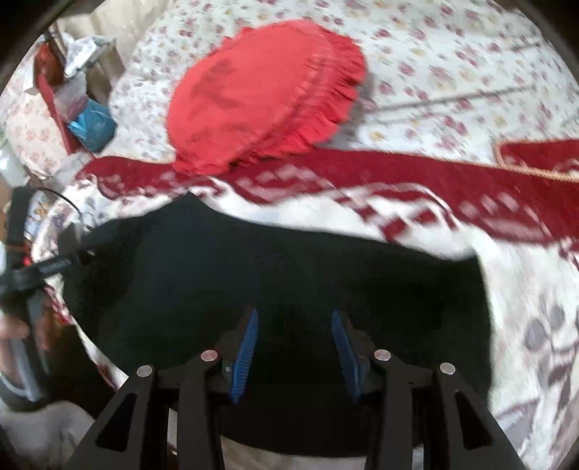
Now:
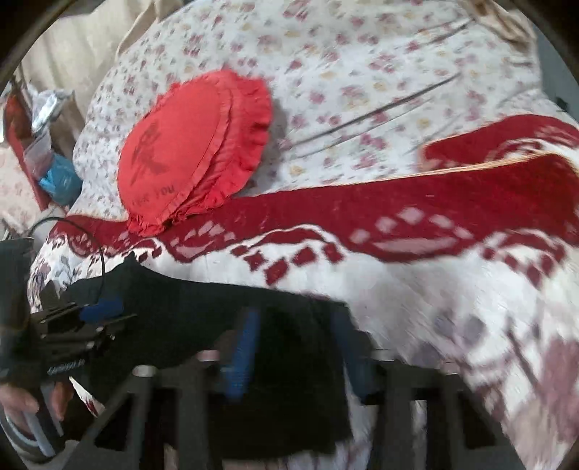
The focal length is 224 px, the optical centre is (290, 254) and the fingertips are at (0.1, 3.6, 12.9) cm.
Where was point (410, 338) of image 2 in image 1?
[526, 312]
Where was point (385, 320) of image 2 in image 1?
[504, 293]
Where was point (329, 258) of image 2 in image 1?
[448, 224]
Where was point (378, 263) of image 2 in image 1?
[494, 238]
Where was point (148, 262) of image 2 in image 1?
[209, 202]
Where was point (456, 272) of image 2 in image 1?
[548, 262]
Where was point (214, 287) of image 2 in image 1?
[319, 237]
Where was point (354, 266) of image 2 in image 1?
[472, 236]
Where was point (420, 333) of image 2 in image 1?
[528, 310]
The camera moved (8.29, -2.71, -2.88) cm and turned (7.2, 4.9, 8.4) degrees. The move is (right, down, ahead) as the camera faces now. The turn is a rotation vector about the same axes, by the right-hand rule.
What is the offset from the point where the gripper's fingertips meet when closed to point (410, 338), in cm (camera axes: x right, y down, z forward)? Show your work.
Match in image 1: (526, 312)
Lens distortion: too large to triangulate
Depth: about 13.1 cm
Right of the camera: about 8.3 cm
Down from the camera: about 5.8 cm
Offset = (right, down, depth) - fingertips = (8.3, 5.8, 13.1) - (0.1, 3.6, 12.9) = (8.2, 2.2, 0.2) cm
Is that point where the fingertips would close? no
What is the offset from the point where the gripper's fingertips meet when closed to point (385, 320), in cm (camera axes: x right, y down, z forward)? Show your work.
Match in image 1: (504, 293)
Lens distortion: too large to triangulate
Depth: about 14.4 cm
Right of the camera: about 6.7 cm
Down from the camera: about 4.7 cm
Offset = (right, down, depth) - fingertips = (6.7, 4.7, 14.4) - (0.1, 3.6, 12.9) = (6.6, 1.1, 1.5) cm
Is that point where the fingertips would close? no
